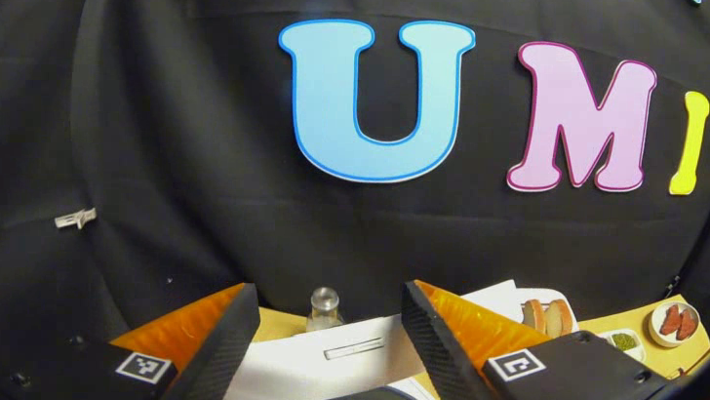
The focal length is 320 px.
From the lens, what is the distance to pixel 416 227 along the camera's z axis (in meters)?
0.565

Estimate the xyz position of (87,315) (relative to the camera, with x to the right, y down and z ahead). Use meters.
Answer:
(-0.664, 0.382, 0.532)

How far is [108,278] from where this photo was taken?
2.015 ft

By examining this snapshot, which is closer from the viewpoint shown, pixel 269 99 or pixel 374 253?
pixel 269 99

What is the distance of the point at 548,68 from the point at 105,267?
3.634 feet

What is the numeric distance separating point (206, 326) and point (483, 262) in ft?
1.889

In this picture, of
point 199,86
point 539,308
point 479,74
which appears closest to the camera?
point 539,308

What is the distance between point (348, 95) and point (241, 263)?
1.490 ft

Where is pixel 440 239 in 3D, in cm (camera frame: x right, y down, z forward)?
(16.1, 8.7, 57.0)

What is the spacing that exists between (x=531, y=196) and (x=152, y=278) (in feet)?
2.981

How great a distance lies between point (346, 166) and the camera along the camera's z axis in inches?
21.09

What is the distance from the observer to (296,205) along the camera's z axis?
57.1cm

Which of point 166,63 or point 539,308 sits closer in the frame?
point 539,308

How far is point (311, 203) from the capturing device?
56.7cm

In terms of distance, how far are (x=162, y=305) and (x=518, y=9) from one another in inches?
45.13

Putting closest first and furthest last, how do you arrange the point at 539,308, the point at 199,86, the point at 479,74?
the point at 539,308 → the point at 479,74 → the point at 199,86

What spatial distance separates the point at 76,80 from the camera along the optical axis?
1.477ft

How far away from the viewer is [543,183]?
51.1cm

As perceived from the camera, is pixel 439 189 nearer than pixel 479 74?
No

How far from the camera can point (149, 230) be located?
0.627 metres

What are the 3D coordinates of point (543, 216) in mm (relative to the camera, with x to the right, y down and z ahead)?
(370, 49, 534)

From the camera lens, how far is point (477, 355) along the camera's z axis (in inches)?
3.55

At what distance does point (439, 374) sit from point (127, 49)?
784 millimetres
